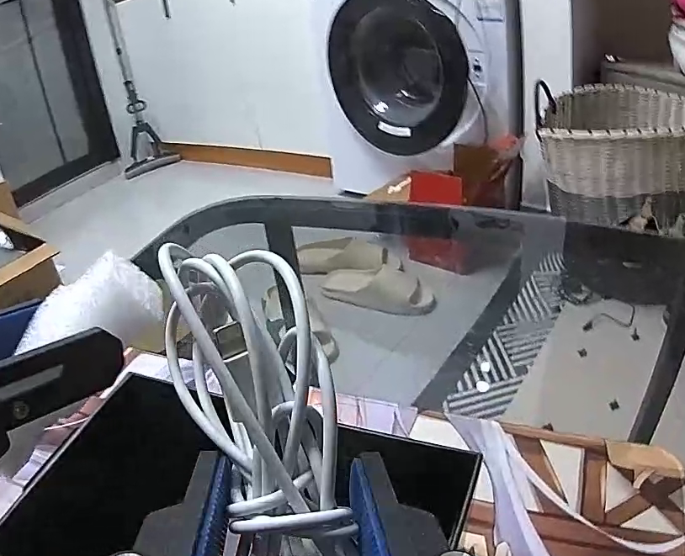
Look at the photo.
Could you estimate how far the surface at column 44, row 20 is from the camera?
178.4 cm

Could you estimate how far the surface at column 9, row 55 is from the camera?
171.6 cm

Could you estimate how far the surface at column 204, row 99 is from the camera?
200.5 cm

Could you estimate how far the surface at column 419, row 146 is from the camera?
135.1 cm

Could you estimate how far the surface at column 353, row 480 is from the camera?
10.8 cm

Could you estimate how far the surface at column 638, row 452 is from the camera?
25.1 cm

